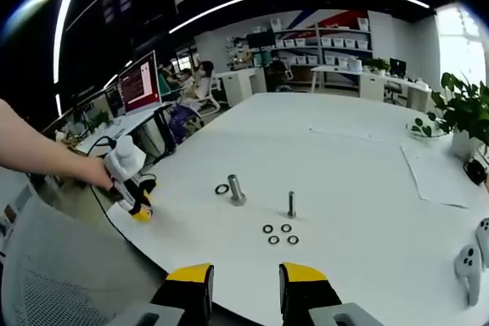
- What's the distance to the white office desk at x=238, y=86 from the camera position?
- 3.296 m.
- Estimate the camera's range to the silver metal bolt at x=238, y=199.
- 0.371 m.
